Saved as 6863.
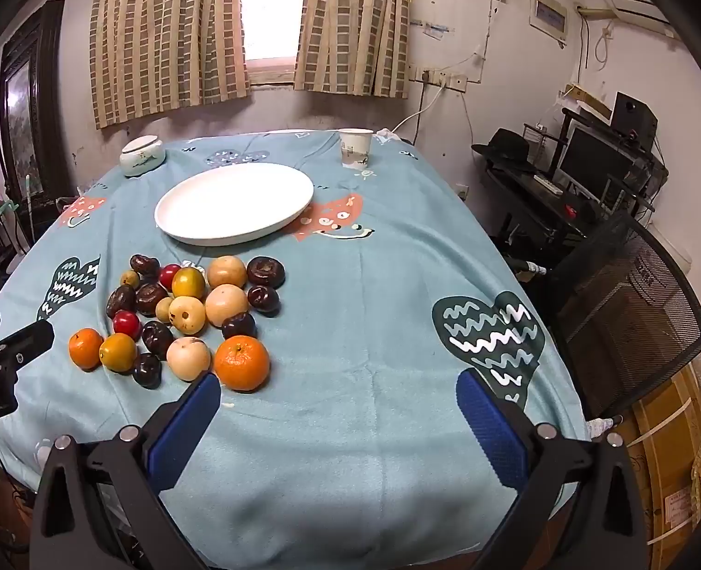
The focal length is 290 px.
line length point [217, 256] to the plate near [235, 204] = 13.3 cm.
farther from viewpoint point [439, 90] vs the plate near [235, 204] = Point [439, 90].
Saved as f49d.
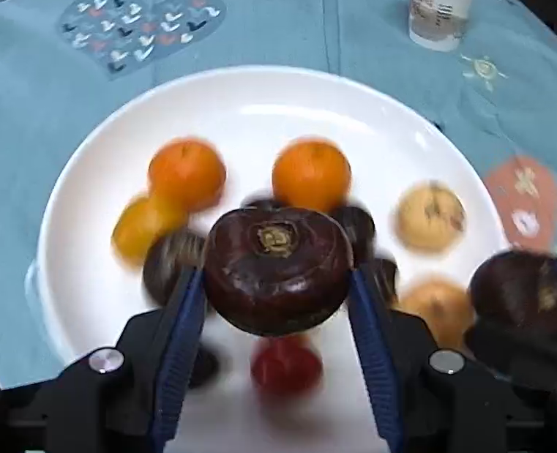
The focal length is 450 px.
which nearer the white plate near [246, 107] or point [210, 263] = Point [210, 263].
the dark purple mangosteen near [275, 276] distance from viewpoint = 11.3 cm.
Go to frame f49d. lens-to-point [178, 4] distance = 39.9 cm.
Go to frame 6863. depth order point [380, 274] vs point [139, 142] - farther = Point [139, 142].
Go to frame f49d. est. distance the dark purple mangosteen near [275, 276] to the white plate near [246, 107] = 21.0 cm.
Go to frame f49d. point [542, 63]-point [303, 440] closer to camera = Point [303, 440].
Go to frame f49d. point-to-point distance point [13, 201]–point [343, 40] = 30.5 cm.
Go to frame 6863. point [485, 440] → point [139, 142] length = 86.4 cm.
